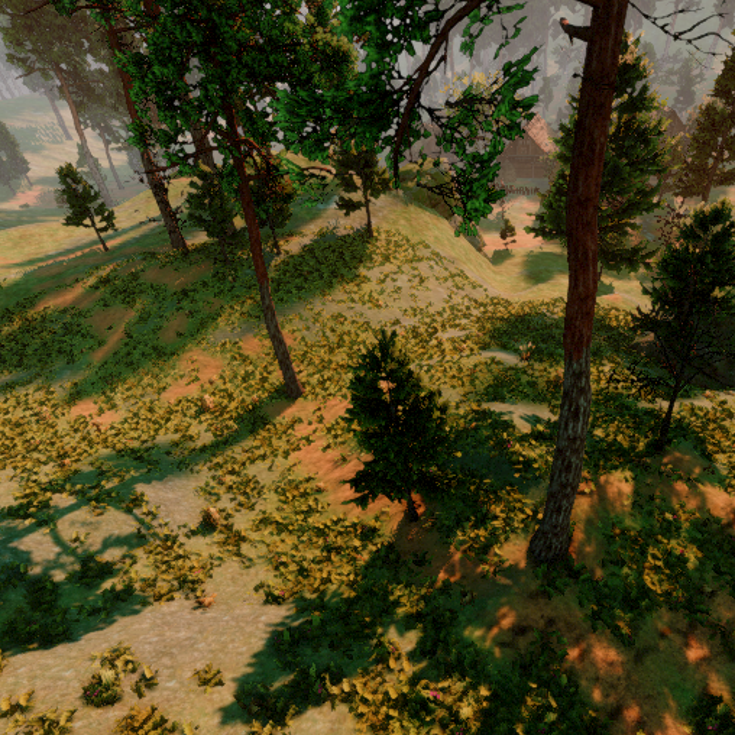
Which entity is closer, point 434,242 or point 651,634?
point 651,634

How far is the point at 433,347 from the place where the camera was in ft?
78.4

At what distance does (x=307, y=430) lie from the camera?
2089 centimetres

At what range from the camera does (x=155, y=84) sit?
42.5 feet

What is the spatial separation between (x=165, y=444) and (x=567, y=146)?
2931cm

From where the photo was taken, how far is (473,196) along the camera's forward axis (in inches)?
235

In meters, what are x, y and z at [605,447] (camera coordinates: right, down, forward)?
(7.23, 2.44, 13.36)

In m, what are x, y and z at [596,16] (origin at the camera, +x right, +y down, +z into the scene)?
(2.70, -4.09, 5.39)

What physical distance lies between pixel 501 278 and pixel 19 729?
44.3m

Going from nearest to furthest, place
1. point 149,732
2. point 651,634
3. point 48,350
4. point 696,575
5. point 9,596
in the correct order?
1. point 149,732
2. point 651,634
3. point 696,575
4. point 9,596
5. point 48,350

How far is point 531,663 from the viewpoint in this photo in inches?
352

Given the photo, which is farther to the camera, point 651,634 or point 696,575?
point 696,575

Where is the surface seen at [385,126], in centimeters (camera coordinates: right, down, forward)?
(28, -335, 663)

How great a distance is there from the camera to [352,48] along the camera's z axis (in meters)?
14.7

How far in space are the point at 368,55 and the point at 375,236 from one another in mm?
32611

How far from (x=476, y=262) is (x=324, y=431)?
30033 mm

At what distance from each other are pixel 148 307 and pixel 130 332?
200cm

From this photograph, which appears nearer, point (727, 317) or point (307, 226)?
point (727, 317)

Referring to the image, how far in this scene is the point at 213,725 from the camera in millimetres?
8196

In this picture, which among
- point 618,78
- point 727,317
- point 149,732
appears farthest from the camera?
point 618,78

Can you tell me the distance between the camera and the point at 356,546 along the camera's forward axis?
1347cm

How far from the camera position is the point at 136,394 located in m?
24.6

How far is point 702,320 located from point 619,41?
884 inches
